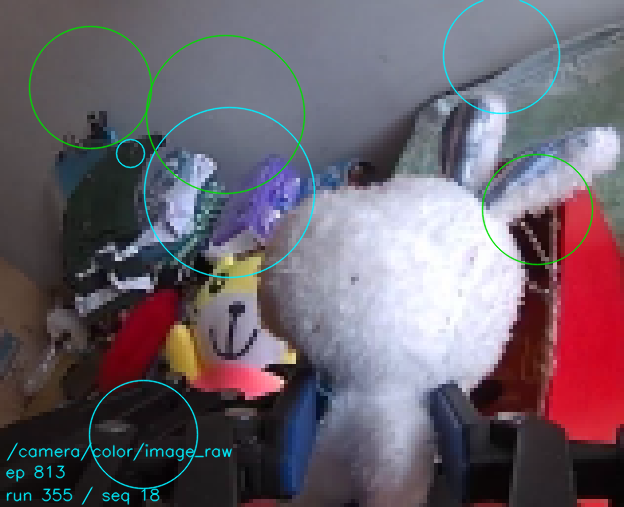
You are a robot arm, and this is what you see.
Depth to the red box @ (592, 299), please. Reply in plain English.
As far as I can tell, the red box @ (592, 299) is 27.0cm from the camera.

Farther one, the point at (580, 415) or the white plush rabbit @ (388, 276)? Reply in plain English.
In terms of distance to the camera, between the point at (580, 415) and the white plush rabbit @ (388, 276) the larger belongs to the point at (580, 415).

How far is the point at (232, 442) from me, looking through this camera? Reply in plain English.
The depth of the point at (232, 442) is 8.6cm.

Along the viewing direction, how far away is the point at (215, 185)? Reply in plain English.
The depth at the point at (215, 185) is 96.2cm.

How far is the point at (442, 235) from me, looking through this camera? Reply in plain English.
The point at (442, 235) sits 13.3cm from the camera.

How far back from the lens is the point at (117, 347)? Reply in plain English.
The point at (117, 347) sits 76.8cm from the camera.

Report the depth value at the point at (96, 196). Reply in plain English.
The point at (96, 196) sits 85.9cm from the camera.

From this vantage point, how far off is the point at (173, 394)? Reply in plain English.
The estimated depth of the point at (173, 394) from the camera is 19.5cm.

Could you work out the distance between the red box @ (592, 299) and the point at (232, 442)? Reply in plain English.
The Euclidean distance from the red box @ (592, 299) to the point at (232, 442) measures 23.9cm.

